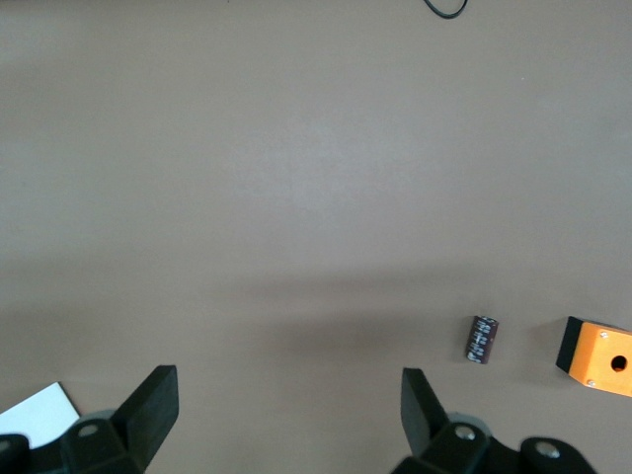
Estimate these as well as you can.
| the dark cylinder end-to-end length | 65 mm |
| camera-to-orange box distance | 484 mm |
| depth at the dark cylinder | 525 mm |
